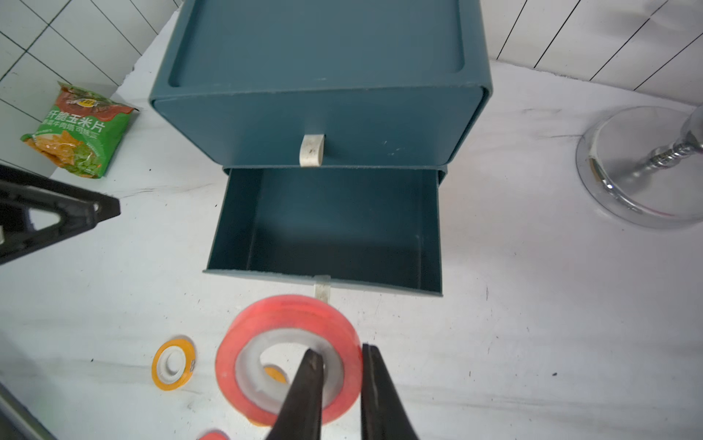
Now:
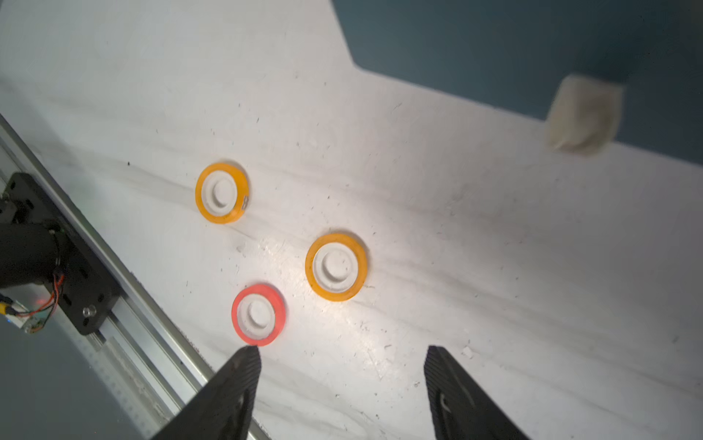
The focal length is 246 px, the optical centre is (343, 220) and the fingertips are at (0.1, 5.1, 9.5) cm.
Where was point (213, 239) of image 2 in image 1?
[167, 405]
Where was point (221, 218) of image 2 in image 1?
[174, 384]
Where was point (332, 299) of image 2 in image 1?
[265, 423]
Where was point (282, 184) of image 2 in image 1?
[219, 343]
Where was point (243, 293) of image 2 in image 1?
out of view
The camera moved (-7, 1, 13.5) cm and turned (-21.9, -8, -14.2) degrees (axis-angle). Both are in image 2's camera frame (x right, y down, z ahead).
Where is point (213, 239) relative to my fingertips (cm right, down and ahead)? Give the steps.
Same point in image 1: (167, 405)
Lens distortion: small
Without the rotation = (167, 405) rotated by (21.9, 8, 14.2) degrees = (214, 246)
Parallax in y = 246 − 239 = 7 px, too small to triangulate
Estimated depth ≈ 24.4 cm
Right of the camera = (x − centre x) × depth / focal length = (213 − 343) × 24.4 / 246 = -12.9 cm
Down from the camera = (y − centre y) × depth / focal length = (239 − 220) × 24.4 / 246 = 1.9 cm
From the fingertips = (right, down, depth) − fingertips = (-12.9, 1.9, 24.4) − (0.1, 5.1, 9.5) = (-13.0, -3.2, 14.9) cm
Between the fingers? no
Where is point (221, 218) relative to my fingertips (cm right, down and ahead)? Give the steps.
Same point in image 1: (174, 384)
Lens distortion: small, but non-square pixels can throw off triangulation
Estimated depth ≈ 23.4 cm
Right of the camera = (x − centre x) × depth / focal length = (221 − 343) × 23.4 / 246 = -11.6 cm
Down from the camera = (y − centre y) × depth / focal length = (218 − 220) × 23.4 / 246 = -0.2 cm
From the fingertips = (right, down, depth) − fingertips = (-11.6, -0.2, 23.4) − (0.1, 5.1, 9.5) = (-11.7, -5.3, 13.9) cm
Between the fingers? no
